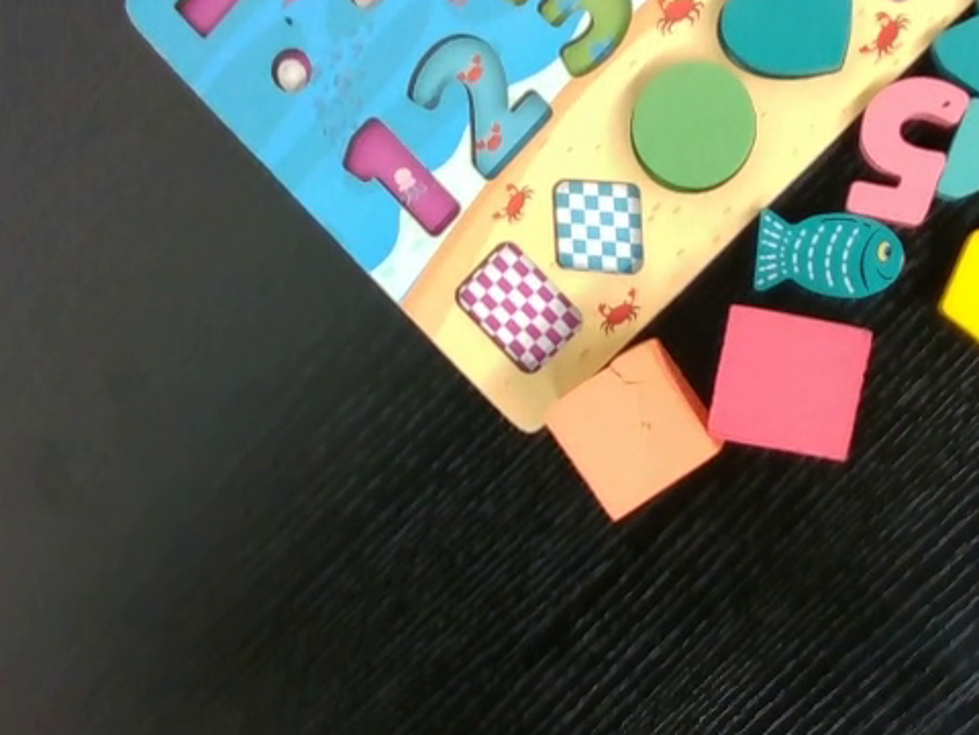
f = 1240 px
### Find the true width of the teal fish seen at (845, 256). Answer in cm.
2.2 centimeters.

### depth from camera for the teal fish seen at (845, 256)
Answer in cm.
33.6 centimeters.

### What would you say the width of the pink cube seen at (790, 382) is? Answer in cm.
3.6 centimeters.

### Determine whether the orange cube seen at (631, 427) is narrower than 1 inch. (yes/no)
No.

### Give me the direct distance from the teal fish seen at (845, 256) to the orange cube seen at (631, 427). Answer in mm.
75 millimeters.

